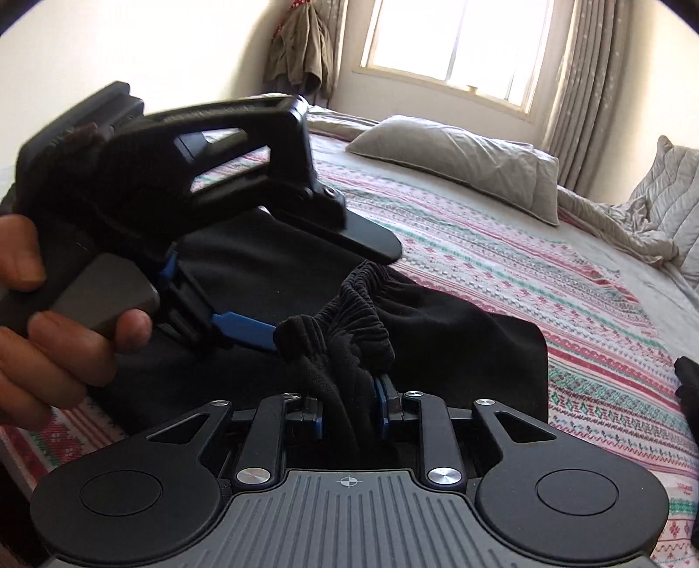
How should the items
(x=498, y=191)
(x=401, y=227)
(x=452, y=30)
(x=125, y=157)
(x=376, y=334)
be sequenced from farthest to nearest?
(x=452, y=30), (x=498, y=191), (x=401, y=227), (x=376, y=334), (x=125, y=157)

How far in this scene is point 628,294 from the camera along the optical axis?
491mm

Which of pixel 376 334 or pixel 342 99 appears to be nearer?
pixel 376 334

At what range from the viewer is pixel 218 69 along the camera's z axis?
157.3 cm

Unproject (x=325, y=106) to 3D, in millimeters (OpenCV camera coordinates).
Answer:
(-203, -1507, 2182)

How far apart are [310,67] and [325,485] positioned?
8.169 feet

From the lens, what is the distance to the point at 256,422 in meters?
0.08

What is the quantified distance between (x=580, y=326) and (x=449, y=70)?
2452 millimetres

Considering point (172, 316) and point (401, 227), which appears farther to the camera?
point (401, 227)

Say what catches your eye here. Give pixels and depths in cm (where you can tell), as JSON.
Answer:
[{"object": "bed", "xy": [546, 271], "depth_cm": 46.2}, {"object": "pants", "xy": [437, 332]}]

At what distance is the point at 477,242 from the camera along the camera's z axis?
0.48m

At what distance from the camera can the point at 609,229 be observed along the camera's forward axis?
2.878ft

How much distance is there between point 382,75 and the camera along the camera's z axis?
6.738ft

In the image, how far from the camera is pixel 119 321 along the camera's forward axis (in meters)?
0.10

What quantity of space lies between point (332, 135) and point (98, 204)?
1.17 metres

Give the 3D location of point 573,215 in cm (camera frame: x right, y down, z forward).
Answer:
(77.2, -30.2, 91.2)

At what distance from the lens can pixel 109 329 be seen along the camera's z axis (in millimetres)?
99

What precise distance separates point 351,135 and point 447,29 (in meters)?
1.78
